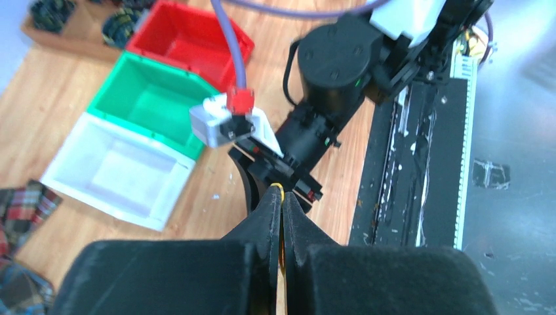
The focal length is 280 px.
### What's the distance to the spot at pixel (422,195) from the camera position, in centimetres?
~45.3 centimetres

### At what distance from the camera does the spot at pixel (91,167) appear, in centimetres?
~47.5 centimetres

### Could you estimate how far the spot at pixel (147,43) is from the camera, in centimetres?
~49.8 centimetres

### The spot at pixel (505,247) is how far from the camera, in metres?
~0.425 metres

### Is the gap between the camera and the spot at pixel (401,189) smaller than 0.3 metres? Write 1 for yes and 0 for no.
0

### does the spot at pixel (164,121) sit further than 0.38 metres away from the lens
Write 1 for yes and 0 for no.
1

